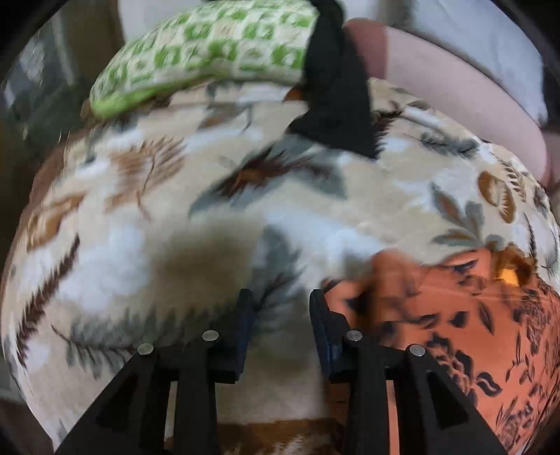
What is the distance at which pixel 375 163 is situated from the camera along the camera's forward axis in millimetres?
235

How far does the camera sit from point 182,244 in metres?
0.162

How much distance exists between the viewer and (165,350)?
70 mm

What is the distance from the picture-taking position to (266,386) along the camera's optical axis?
11.5cm

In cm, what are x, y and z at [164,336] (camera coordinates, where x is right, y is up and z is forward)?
(-8.2, -6.9, 12.8)

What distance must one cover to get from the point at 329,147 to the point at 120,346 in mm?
290

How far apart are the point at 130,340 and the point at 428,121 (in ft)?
1.711

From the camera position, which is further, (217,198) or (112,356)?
(217,198)

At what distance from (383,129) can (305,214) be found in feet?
0.822

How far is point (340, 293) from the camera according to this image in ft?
0.428

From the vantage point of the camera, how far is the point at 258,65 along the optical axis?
0.243 m

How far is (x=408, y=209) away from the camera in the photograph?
0.657 feet

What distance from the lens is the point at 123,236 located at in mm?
169

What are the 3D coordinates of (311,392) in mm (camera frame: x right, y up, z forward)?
(21, -98, 113)

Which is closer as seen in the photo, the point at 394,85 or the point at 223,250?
the point at 223,250

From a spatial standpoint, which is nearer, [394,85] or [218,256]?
[218,256]

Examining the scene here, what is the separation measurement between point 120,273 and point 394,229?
25.4cm

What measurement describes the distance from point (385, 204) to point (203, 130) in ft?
0.830

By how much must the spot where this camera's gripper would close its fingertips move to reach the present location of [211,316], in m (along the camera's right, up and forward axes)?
(-0.046, -0.018, 0.007)

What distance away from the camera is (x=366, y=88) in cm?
26.3

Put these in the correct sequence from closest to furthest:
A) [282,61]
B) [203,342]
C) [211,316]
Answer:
[203,342] → [211,316] → [282,61]

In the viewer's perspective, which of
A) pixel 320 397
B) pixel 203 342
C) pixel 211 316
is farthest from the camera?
pixel 211 316

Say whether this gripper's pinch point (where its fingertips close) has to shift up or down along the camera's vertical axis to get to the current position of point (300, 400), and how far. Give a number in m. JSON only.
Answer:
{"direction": "down", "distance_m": 0.068}

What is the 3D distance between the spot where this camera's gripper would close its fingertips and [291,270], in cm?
2.1

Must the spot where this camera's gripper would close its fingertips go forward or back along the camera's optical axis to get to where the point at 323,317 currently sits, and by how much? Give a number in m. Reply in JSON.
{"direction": "back", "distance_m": 0.037}

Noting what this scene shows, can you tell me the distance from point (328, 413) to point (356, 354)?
80 millimetres

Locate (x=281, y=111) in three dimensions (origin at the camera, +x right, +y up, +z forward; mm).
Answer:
(4, 185, 268)
